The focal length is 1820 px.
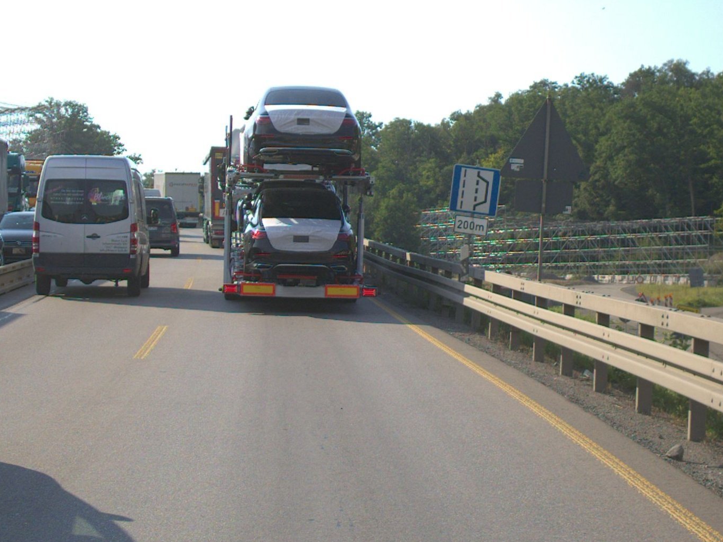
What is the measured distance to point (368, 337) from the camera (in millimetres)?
24524

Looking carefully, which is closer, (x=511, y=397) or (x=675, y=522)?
(x=675, y=522)

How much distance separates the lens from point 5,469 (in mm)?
11228

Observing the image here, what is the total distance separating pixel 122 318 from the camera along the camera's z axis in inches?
1077

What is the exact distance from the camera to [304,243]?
29.2 meters

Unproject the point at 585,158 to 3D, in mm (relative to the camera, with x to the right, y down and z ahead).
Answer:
(2886, -1449, 23597)

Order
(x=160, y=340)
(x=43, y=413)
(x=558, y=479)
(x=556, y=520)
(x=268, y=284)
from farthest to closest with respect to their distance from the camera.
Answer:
(x=268, y=284)
(x=160, y=340)
(x=43, y=413)
(x=558, y=479)
(x=556, y=520)

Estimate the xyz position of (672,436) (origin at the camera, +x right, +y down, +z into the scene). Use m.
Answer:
(2.37, 1.25, 13.97)

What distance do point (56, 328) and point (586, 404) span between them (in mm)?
10466

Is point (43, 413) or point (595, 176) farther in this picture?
point (595, 176)

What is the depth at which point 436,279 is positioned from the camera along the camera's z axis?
3293 centimetres

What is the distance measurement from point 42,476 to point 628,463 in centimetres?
383

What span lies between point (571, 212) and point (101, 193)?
11728mm

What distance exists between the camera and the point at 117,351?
20.8 metres

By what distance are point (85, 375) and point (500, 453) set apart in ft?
20.8

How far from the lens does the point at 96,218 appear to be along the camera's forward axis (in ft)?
107

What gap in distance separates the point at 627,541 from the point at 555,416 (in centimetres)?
575

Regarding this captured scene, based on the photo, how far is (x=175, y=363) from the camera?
19357mm

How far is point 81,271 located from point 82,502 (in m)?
23.1

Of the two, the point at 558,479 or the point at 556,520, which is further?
the point at 558,479

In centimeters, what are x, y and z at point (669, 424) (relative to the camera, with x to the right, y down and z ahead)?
(250, 124, 1491)

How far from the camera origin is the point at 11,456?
38.4 ft

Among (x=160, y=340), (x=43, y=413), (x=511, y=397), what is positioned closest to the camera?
(x=43, y=413)
